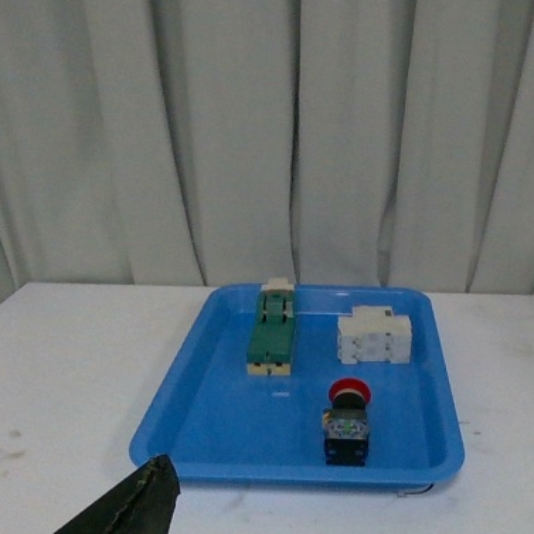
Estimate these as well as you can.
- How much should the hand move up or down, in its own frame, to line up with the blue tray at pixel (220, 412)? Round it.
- Down by 25 centimetres
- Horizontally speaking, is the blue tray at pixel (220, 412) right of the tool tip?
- Nope
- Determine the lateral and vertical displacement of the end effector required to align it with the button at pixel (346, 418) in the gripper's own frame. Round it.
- Left by 1 centimetre, down by 22 centimetres
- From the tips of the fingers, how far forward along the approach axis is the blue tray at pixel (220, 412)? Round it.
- 34 centimetres
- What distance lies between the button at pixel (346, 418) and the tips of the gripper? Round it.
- 37 centimetres
